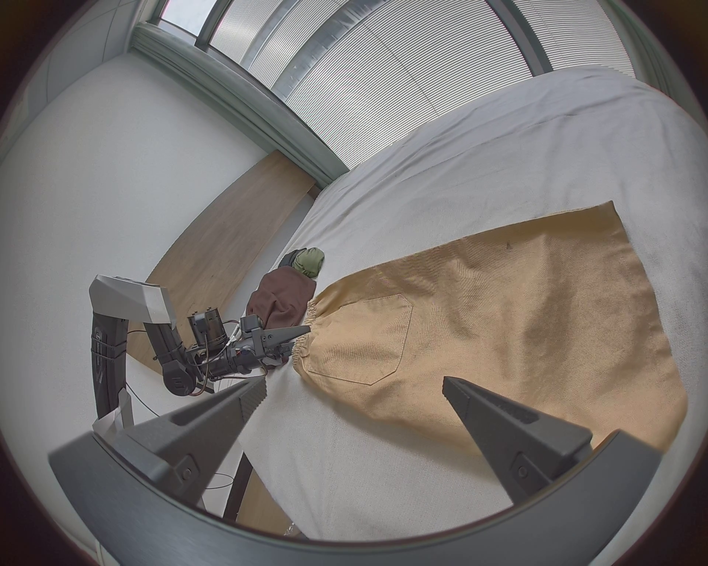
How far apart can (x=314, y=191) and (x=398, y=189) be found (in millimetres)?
1037

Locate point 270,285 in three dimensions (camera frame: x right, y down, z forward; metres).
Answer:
(-0.256, 0.007, 0.560)

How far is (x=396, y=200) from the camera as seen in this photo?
0.456 meters

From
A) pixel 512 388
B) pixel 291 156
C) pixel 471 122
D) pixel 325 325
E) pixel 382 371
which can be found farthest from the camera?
pixel 291 156

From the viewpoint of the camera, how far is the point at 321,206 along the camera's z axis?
1.002 metres

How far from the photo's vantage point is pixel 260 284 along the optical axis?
58.0cm

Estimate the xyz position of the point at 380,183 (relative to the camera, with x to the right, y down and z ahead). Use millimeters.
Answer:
(91, -337, 598)

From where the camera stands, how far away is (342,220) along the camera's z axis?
62.8cm

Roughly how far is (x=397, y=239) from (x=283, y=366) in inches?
14.27

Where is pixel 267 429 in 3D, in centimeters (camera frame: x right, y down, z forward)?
(-16.7, 28.3, 29.6)

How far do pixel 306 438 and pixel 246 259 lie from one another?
914 millimetres

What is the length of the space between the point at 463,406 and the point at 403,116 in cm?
133.1

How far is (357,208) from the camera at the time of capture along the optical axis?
1.980ft

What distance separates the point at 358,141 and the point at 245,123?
0.814m

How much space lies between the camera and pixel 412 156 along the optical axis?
22.95 inches

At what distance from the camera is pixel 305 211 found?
1.244m

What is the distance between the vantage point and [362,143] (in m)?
1.084

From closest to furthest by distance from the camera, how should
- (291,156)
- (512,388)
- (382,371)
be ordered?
(512,388), (382,371), (291,156)

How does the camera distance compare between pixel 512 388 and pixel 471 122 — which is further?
pixel 471 122

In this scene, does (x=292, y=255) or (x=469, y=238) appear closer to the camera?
(x=469, y=238)

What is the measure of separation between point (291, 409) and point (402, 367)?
238 mm

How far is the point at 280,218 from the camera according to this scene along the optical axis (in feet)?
3.583

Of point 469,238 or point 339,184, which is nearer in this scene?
point 469,238
